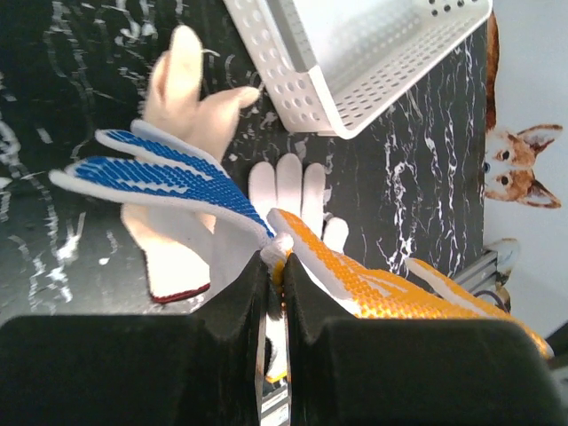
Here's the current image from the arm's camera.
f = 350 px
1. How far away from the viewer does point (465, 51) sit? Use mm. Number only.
530
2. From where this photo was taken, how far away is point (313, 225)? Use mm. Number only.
372
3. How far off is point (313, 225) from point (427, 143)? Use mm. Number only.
245
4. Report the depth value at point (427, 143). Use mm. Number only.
497
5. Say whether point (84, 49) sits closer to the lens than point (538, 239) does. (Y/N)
Y
